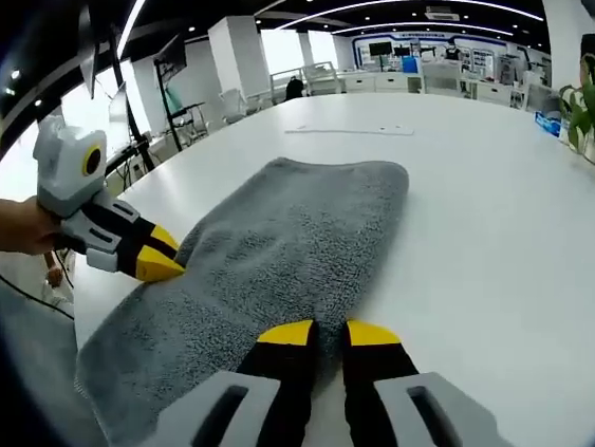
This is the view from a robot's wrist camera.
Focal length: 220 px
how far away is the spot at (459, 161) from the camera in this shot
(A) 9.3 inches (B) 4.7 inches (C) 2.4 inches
A
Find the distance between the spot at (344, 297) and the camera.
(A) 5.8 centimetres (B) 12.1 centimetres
B
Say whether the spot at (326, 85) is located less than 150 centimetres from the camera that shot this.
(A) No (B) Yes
A
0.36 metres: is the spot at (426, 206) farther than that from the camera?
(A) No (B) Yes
A
